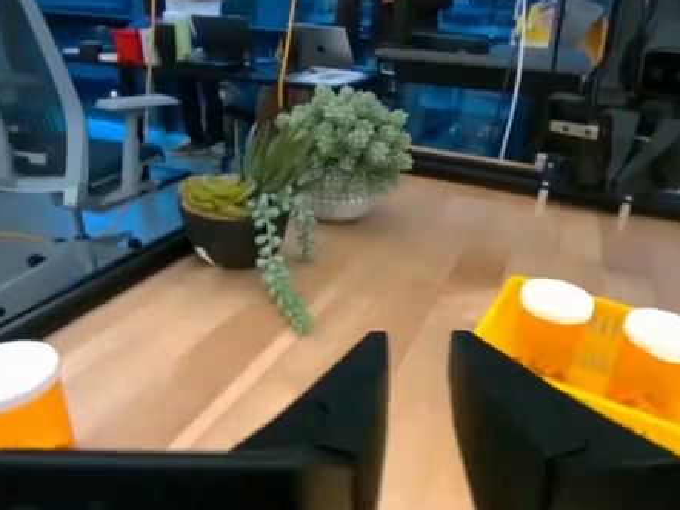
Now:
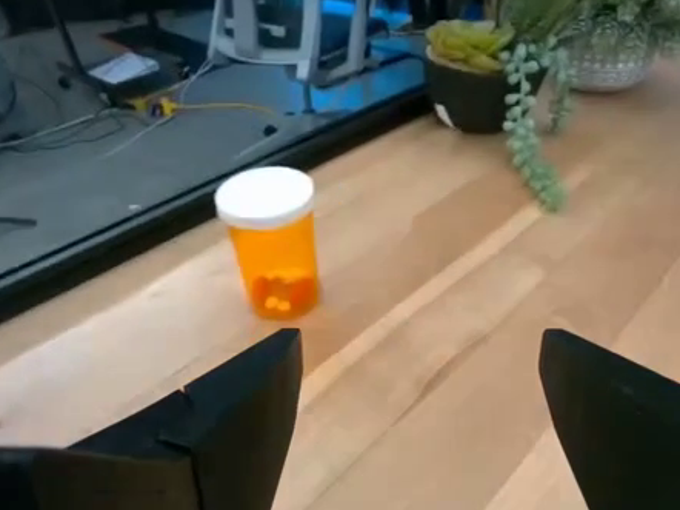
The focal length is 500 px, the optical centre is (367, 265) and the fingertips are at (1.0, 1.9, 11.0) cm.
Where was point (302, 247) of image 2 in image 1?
[48, 416]
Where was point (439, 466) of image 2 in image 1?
out of view
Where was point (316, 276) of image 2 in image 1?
[71, 438]
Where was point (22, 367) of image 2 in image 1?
out of view
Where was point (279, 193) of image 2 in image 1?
[16, 370]
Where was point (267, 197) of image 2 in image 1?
[2, 377]
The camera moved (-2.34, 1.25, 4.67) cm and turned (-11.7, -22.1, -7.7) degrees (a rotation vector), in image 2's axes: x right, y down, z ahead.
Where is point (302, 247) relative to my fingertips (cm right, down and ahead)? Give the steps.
In image 1: (48, 416)
Lens distortion: small, but the point shifts too little to triangulate reliably
Depth ~ 23.4 cm
Right of the camera = (x - centre x) * depth / focal length = (302 - 367) * 23.4 / 500 = -3.0 cm
Down from the camera = (y - centre y) * depth / focal length = (247 - 265) * 23.4 / 500 = -0.8 cm
From the fingertips = (right, down, depth) - fingertips = (-3.0, -0.8, 23.4) - (1.0, 1.9, 11.0) = (-4.0, -2.7, 12.4) cm
Between the fingers? no
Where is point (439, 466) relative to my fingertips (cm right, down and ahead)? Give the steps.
In image 1: out of view, so can't triangulate
Depth ~ 18.8 cm
Right of the camera = (x - centre x) * depth / focal length = (439 - 367) * 18.8 / 500 = 2.7 cm
Down from the camera = (y - centre y) * depth / focal length = (466 - 265) * 18.8 / 500 = 7.6 cm
From the fingertips = (right, down, depth) - fingertips = (2.7, 7.6, 18.8) - (1.0, 1.9, 11.0) = (1.7, 5.7, 7.8) cm
Between the fingers? no
